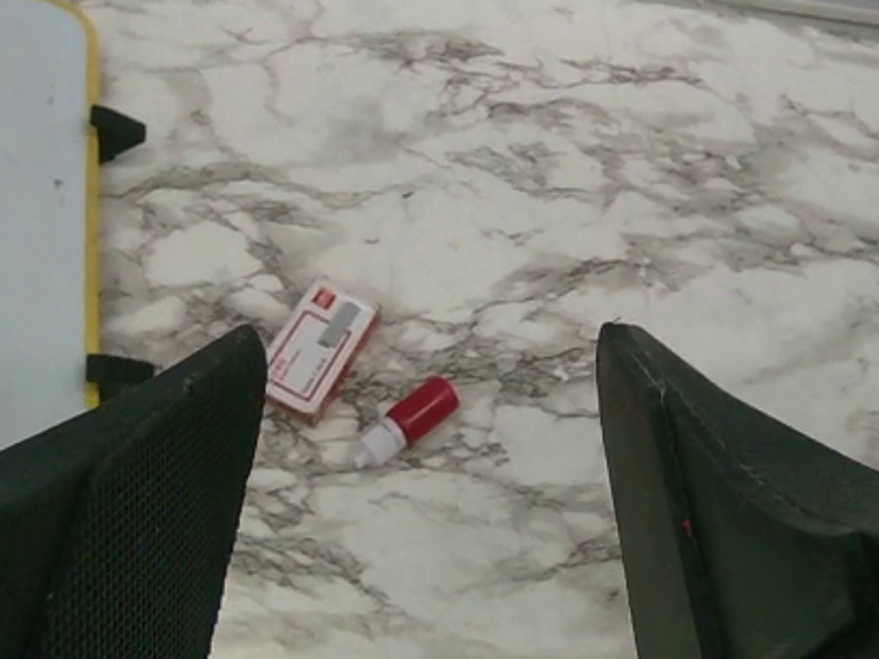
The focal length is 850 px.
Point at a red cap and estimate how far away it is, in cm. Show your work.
Position in the image: (433, 400)
Edge pixels: (401, 427), (451, 386)
Size in the image = √((451 − 401)² + (427 − 386)²) = 65 px
True size ≈ 3.1 cm
Distance = focal length × true size ÷ size in the image = 850 × 3.1 ÷ 65 = 40.5 cm
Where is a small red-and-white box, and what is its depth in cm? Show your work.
Position in the image: (314, 351)
Edge pixels: (280, 405), (348, 295)
Size in the image = √((348 − 280)² + (405 − 295)²) = 129 px
True size ≈ 6.6 cm
Distance = focal length × true size ÷ size in the image = 850 × 6.6 ÷ 129 = 43.5 cm
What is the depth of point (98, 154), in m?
0.456
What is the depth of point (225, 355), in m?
0.125
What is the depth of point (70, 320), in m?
0.383
